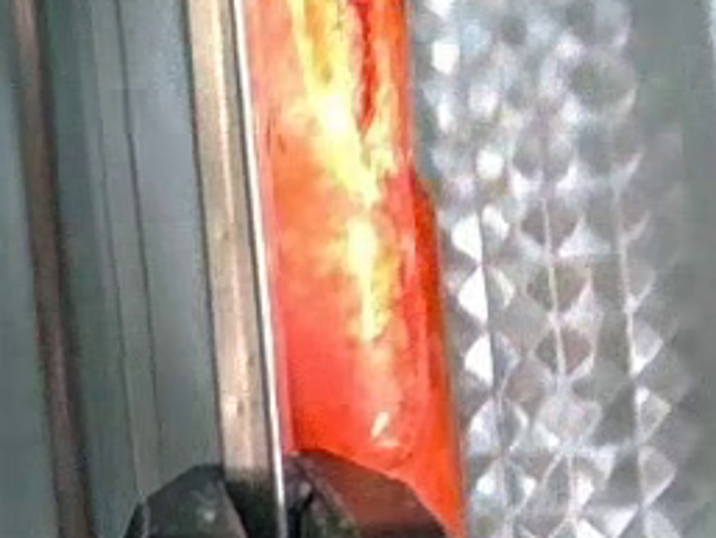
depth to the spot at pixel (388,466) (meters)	0.100
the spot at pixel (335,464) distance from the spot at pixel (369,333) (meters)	0.014
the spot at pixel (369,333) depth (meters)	0.100
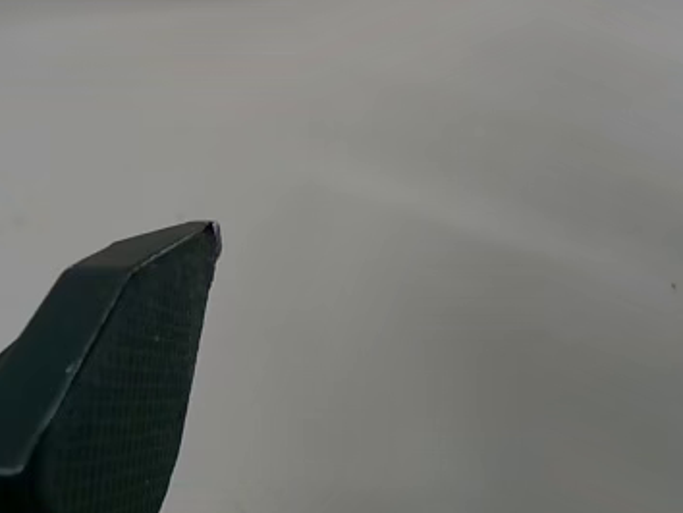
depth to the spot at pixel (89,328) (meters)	0.069
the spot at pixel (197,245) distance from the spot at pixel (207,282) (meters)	0.007
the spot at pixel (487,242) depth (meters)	0.151
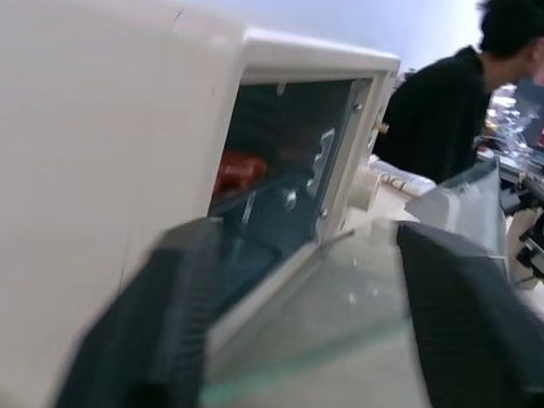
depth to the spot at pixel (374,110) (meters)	0.419
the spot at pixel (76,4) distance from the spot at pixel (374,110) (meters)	0.300
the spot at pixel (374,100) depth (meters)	0.413
